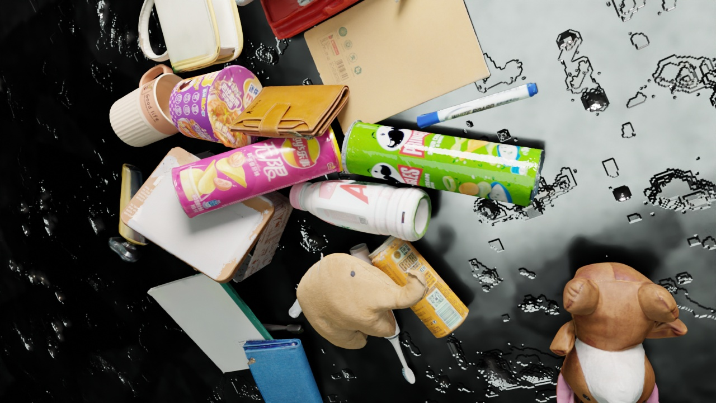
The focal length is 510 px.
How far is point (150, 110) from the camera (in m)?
0.74
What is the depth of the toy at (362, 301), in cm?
68.7
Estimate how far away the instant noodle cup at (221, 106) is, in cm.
71.9
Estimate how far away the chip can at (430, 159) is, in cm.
62.9
